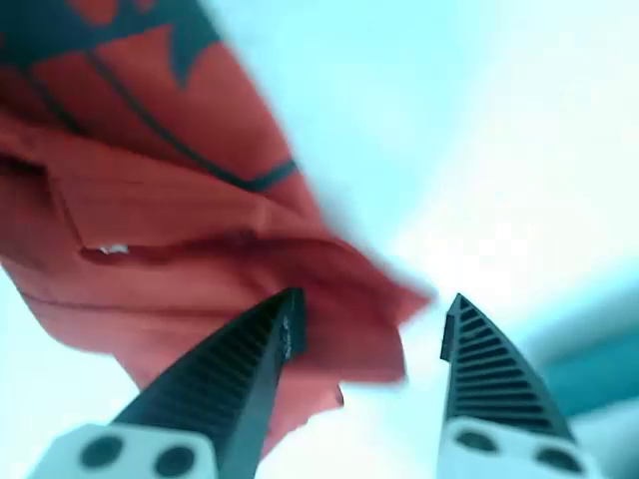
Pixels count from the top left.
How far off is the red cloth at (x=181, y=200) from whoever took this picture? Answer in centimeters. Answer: 15 centimeters
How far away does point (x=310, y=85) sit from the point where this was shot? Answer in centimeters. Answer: 15 centimeters
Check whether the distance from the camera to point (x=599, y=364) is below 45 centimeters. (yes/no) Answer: yes
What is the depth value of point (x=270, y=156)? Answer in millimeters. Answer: 152 millimeters
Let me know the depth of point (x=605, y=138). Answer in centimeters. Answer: 16 centimeters
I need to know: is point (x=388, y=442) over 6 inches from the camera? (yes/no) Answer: yes
